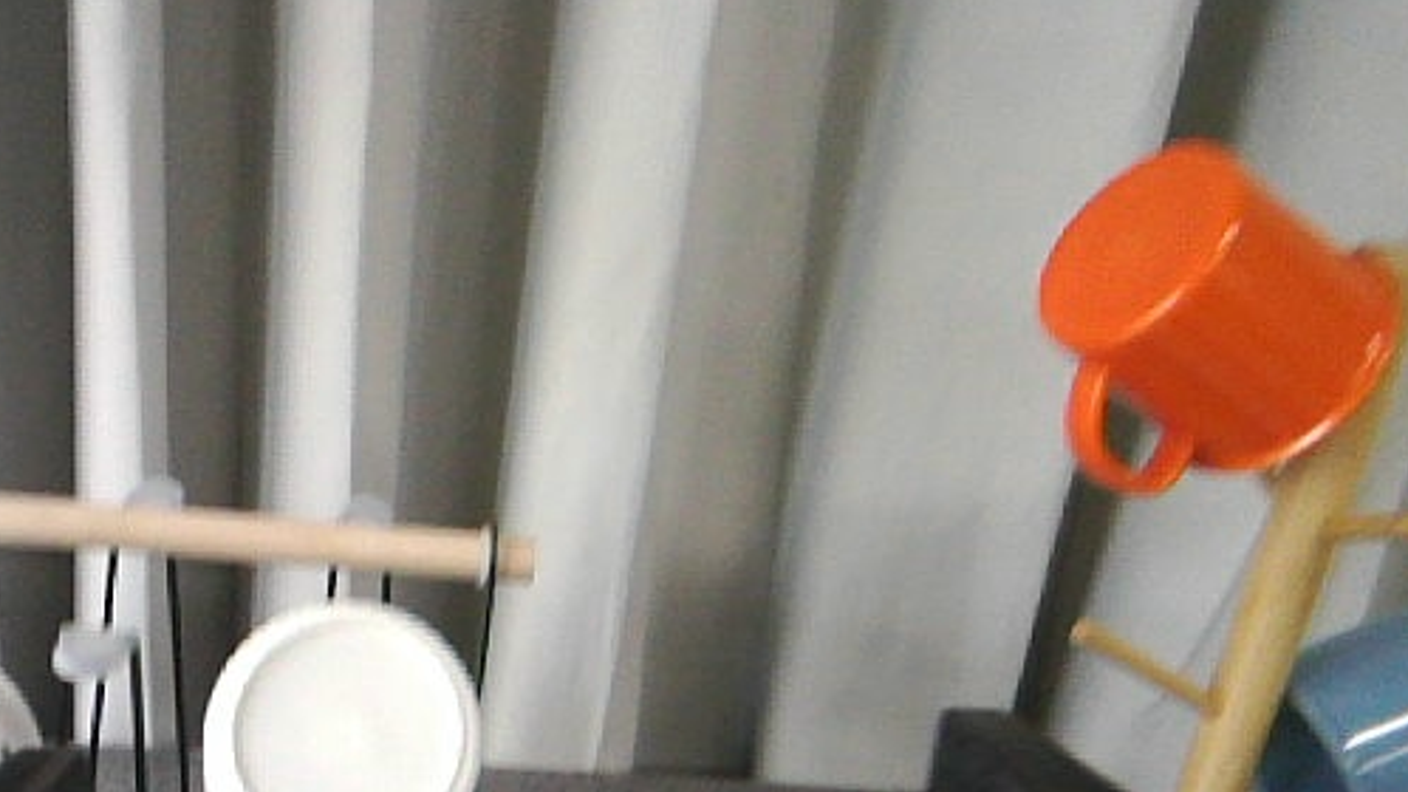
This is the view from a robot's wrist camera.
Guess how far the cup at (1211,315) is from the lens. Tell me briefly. It's 14.4 in away.
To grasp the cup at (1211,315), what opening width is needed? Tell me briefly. About 3.5 in, judging by the image.
